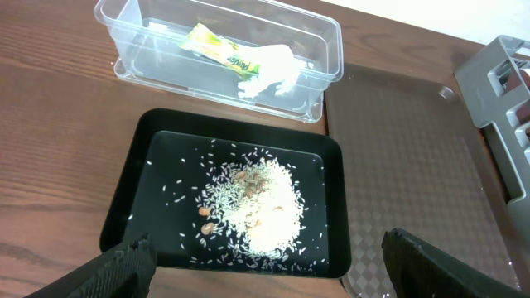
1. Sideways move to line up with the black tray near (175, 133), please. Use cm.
13 centimetres to the left.
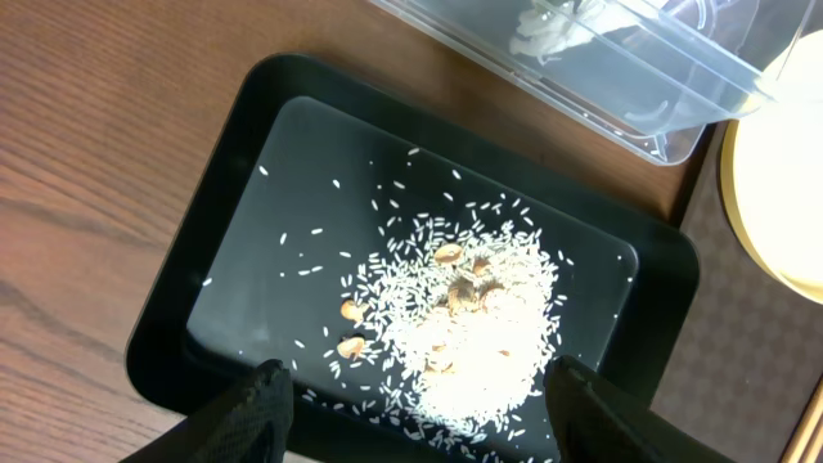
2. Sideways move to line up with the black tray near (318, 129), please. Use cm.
6 centimetres to the left.
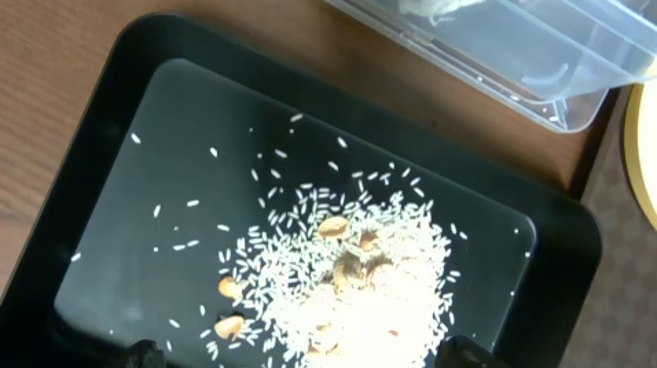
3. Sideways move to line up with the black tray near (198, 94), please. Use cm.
5 centimetres to the left.
